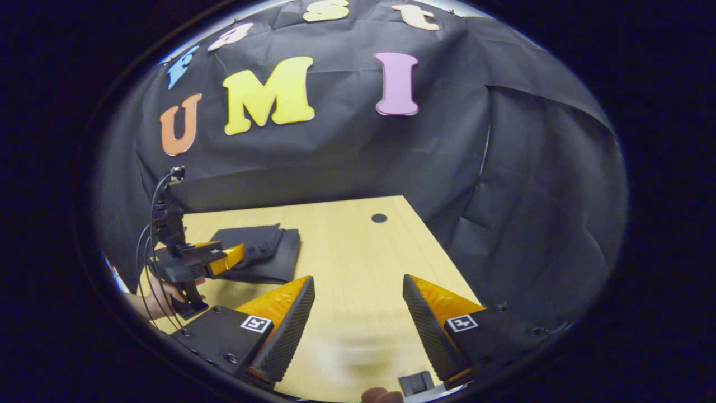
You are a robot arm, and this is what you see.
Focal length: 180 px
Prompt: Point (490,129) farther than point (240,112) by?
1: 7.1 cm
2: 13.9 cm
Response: 2

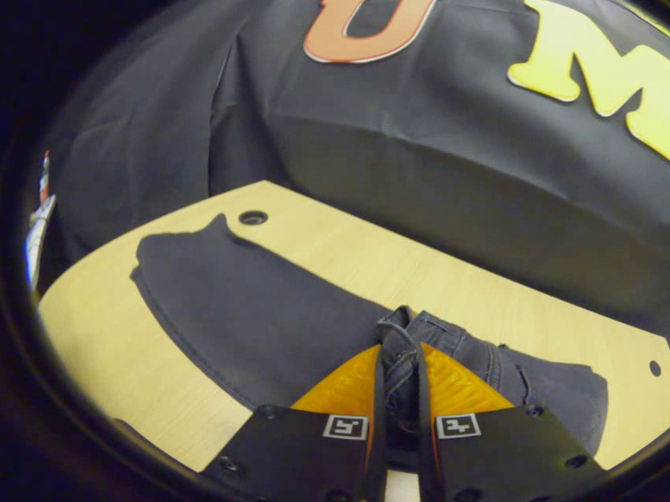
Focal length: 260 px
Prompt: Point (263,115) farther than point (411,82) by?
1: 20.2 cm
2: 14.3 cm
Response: 2

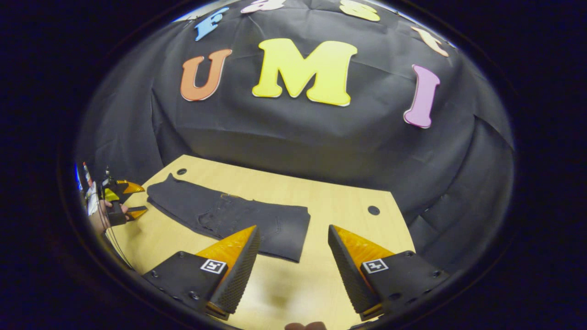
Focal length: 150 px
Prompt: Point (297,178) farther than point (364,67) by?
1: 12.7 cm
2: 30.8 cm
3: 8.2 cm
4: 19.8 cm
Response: 2

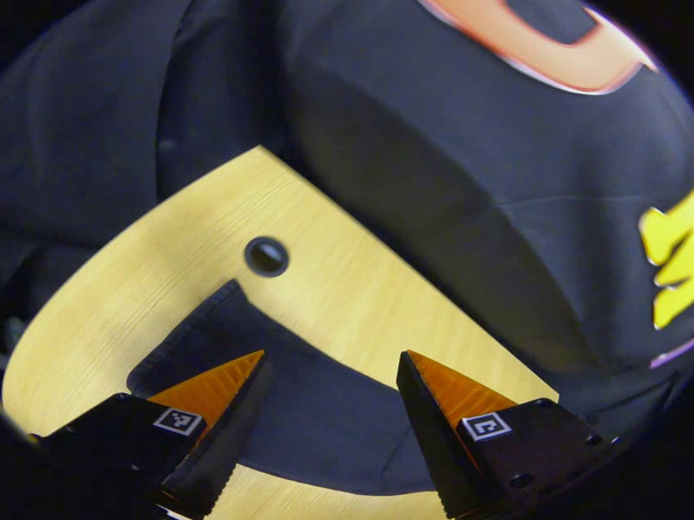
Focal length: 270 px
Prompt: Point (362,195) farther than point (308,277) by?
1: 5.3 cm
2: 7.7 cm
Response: 1

